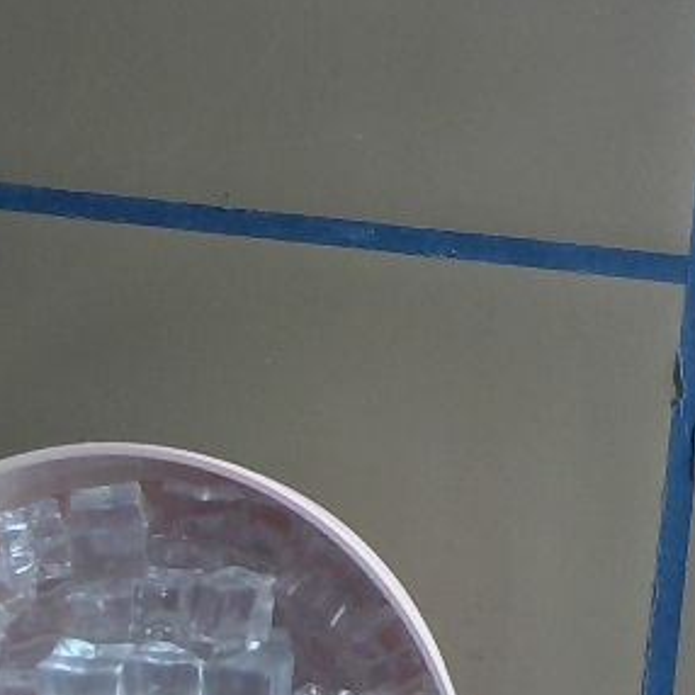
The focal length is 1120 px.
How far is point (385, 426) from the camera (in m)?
0.398
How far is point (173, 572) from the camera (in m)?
0.348
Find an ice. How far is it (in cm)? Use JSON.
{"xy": [161, 679], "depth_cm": 33.8}
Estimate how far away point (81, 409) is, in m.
0.407
